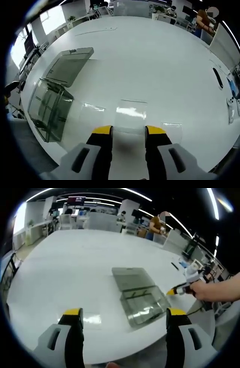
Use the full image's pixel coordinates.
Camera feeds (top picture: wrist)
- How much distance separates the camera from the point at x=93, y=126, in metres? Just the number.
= 0.121
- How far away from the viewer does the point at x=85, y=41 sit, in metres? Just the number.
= 0.272
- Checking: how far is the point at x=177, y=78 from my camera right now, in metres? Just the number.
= 0.167
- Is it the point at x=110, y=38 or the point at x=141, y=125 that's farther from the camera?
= point at x=110, y=38
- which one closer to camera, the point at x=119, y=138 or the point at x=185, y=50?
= point at x=119, y=138
